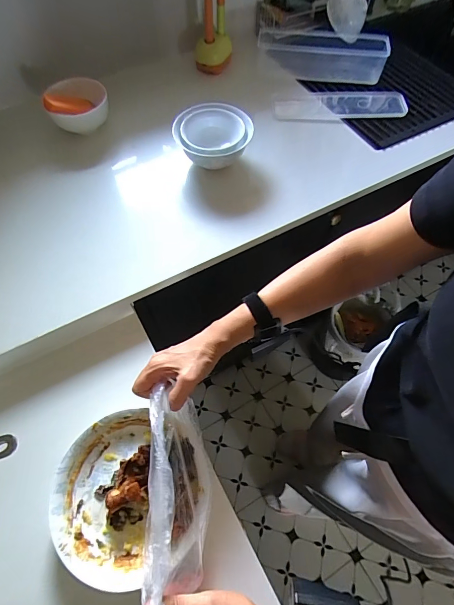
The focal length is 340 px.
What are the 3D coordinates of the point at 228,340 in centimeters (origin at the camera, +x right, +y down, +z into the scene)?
(0.2, 4.9, 43.4)

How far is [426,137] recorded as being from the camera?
762mm

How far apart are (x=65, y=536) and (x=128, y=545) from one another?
77 mm

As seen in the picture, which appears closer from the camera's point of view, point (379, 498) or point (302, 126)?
point (379, 498)

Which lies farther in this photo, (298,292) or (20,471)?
(20,471)

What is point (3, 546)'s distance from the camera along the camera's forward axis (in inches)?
17.59

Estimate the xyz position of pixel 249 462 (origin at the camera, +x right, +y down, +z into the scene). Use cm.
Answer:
(8.8, 61.2, 128.2)

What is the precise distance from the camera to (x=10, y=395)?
54.3 cm

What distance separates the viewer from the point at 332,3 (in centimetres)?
93.1

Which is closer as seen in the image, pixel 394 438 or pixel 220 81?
pixel 394 438

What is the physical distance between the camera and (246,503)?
1.21 m

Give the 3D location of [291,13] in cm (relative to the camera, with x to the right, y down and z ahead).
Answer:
(18.2, -82.0, 95.0)

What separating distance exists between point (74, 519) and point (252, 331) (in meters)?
0.33

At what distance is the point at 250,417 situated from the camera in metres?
1.36

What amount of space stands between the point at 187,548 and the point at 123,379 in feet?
0.84

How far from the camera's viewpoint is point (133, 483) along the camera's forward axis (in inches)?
16.75

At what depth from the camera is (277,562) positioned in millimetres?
1143

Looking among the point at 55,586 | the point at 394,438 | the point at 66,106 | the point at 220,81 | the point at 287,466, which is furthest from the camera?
the point at 287,466

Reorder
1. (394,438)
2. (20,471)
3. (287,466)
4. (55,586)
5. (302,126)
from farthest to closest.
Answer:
1. (287,466)
2. (302,126)
3. (20,471)
4. (55,586)
5. (394,438)

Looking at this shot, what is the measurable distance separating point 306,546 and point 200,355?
111.5cm

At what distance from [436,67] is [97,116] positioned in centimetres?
110.1

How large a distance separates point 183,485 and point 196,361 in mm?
152

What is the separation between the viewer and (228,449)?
130.2 centimetres
